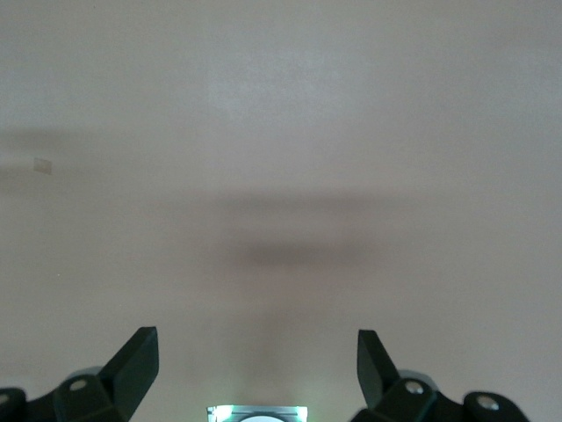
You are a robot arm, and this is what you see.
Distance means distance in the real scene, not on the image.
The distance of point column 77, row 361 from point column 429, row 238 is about 69 cm.
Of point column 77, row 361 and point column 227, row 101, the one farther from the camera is point column 77, row 361.
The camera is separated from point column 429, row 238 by 58 cm.
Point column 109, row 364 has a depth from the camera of 12 cm.
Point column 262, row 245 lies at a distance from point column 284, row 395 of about 31 cm.
